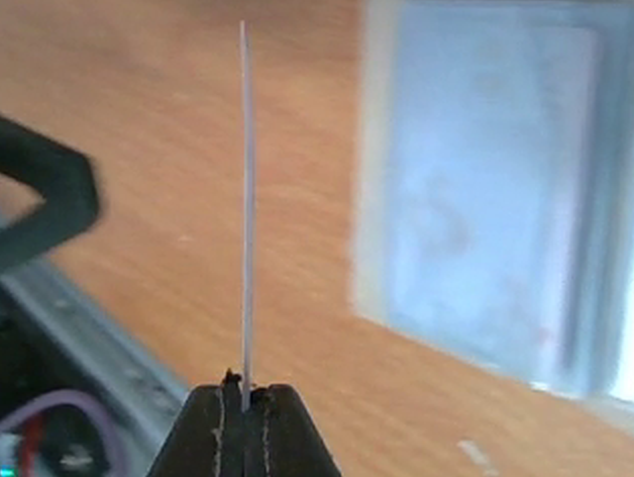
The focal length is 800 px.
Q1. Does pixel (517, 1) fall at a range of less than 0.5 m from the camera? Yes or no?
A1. Yes.

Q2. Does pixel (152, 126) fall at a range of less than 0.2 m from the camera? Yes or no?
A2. No.

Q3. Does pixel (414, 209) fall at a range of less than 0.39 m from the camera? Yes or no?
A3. Yes.

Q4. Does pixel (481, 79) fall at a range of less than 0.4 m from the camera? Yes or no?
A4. Yes.

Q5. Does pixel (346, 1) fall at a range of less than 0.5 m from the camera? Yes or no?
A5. Yes.

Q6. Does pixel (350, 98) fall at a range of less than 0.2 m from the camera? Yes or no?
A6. No.

